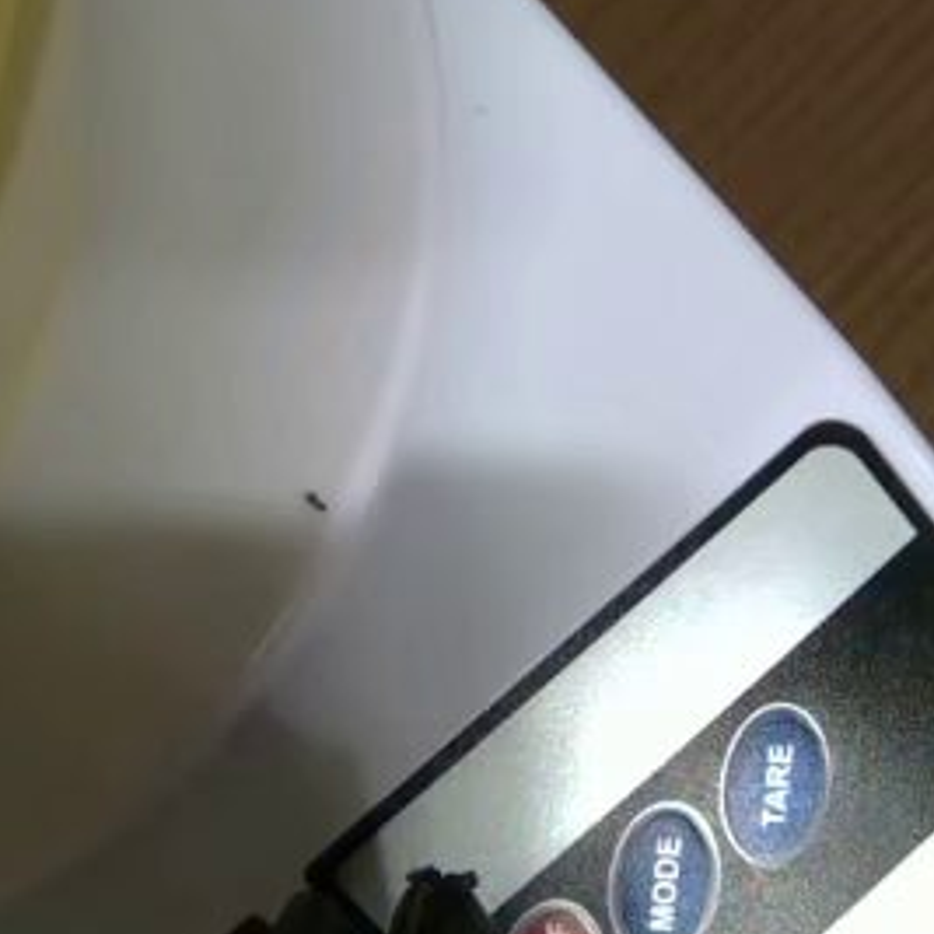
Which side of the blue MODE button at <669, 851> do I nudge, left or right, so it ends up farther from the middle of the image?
left
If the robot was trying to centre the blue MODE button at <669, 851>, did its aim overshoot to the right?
no
